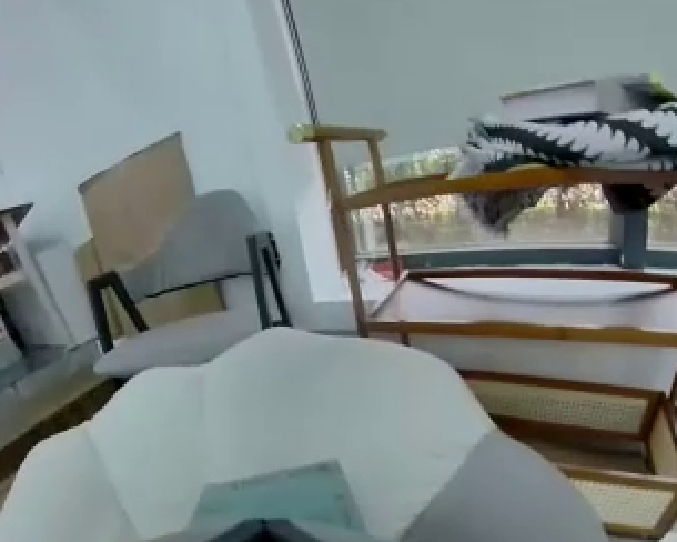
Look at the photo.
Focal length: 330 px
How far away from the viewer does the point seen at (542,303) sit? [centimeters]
64.6 cm
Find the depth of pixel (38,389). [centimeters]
106.7 cm
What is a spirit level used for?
It is used to check whether a surface is perfectly horizontal or vertical.
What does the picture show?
It shows a room with a pale padded surface in front, a grey chair, and a wooden rack-like frame beside a window.
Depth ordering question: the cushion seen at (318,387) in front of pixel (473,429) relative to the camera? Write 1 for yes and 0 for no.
0
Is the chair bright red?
No, the chair is grey with dark armrests.
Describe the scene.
A large pale, rounded padded surface fills the foreground, with a grey chair with dark armrests behind it on the left. On the right, a wooden frame with rails and woven panels stands by a window, with a black-and-white patterned cloth draped on top. Flat brown boards lean against the pale wall behind the chair.
